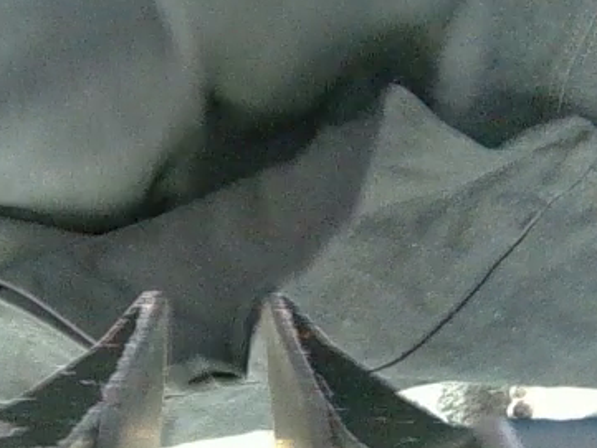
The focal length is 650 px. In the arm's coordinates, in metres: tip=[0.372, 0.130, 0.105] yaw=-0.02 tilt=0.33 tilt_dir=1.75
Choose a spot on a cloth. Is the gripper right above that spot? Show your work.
Cloth: at (172, 93)
Spot straight below the gripper: (234, 141)
Gap right in the image ≈ -0.021 m
Gap up in the image ≈ 0.019 m
Image right, in the arm's axes = (cos(yaw), sin(yaw)) = (cos(-0.02), sin(-0.02)) = (1.000, -0.020)
Image up, in the arm's axes = (-sin(yaw), cos(yaw)) = (0.020, 1.000)
Move = gap right × image right + gap up × image up = -0.021 × (1.000, -0.020) + 0.019 × (0.020, 1.000) = (-0.021, 0.019) m
Goal = tip + move = (0.372, 0.130) + (-0.021, 0.019) = (0.351, 0.149) m
Length of the move = √((-0.021)² + 0.019²) = 0.028 m
Lined up (within 0.02 m)? 0.028 ≥ 0.02, so no
